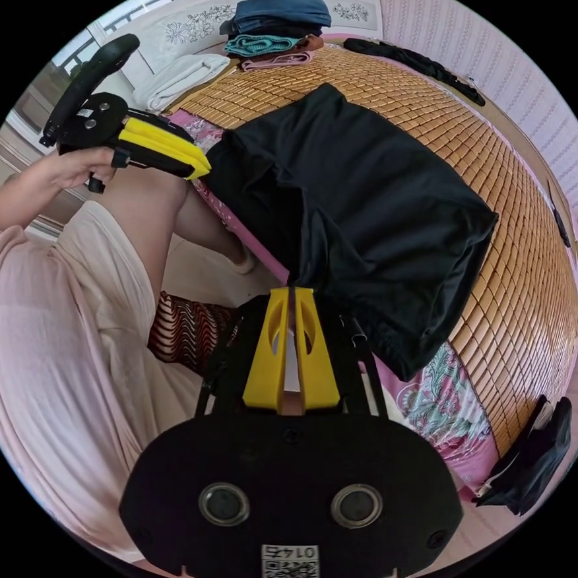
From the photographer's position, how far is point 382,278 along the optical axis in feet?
0.605

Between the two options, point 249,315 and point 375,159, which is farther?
point 375,159

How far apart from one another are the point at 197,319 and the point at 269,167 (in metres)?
0.326

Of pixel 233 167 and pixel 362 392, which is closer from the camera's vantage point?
pixel 362 392

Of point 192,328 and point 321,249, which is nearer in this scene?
point 321,249

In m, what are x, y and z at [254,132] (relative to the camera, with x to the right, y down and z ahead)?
(-0.056, -0.252, 0.234)

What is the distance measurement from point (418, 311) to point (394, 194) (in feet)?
0.473

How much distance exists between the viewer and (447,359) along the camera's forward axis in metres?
0.176

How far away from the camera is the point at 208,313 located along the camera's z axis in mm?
426

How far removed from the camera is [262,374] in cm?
6.7

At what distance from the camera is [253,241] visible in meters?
0.246

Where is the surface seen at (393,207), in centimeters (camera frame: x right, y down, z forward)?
(12.7, -9.9, 19.2)

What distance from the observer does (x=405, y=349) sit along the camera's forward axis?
16.8cm

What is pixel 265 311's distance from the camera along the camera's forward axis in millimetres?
98

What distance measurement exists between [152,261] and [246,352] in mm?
286

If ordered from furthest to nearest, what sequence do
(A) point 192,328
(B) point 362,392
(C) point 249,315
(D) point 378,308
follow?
(A) point 192,328 → (D) point 378,308 → (C) point 249,315 → (B) point 362,392

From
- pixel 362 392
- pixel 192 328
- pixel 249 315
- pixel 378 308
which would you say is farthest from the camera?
pixel 192 328

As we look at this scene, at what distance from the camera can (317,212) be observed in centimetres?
19.2

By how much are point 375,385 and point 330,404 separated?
0.021 metres

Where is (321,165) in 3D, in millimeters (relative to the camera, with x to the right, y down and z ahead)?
(44, -165, 216)

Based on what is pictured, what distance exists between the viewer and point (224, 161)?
24.6 cm

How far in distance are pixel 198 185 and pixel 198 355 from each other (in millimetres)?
334

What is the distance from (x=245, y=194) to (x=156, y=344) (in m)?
0.280
